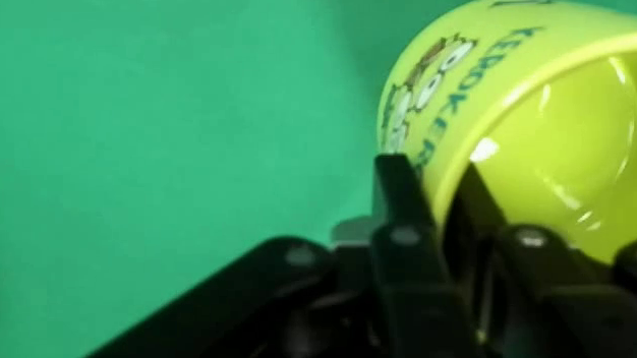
depth of point x=298, y=184 (cm) = 32.2
point x=375, y=219 distance from lens (cm) = 15.7
farther item, point x=416, y=216 vs point x=237, y=250 = point x=237, y=250
lens-to-point x=393, y=37 distance (cm) = 29.9
distance from camera to point x=272, y=9 (cm) = 29.5
point x=265, y=256 distance to camera (cm) = 12.0
